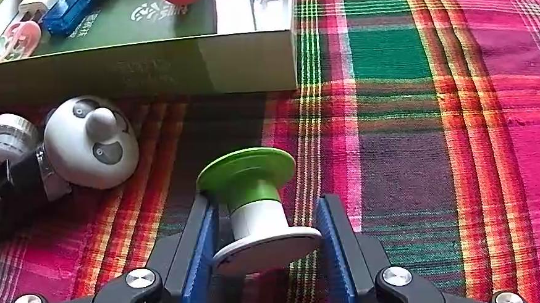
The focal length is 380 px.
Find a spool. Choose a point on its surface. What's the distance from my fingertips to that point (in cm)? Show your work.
Where the fingertips would meet: pixel (266, 214), depth ~ 12.9 cm
Spool: pixel (246, 179), depth ~ 11.5 cm
Ahead = object depth - fingertip depth = 11.5 - 12.9 = -1.4 cm
Right of the fingertips ~ -0.6 cm
Down from the fingertips ~ -1.5 cm
Distance = sqrt(ahead**2 + right**2 + down**2) = sqrt((-1.4)**2 + (-0.6)**2 + (-1.5)**2) = 2.1 cm
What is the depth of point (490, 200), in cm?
12.2
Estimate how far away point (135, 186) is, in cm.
15.2
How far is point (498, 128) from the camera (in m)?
0.140
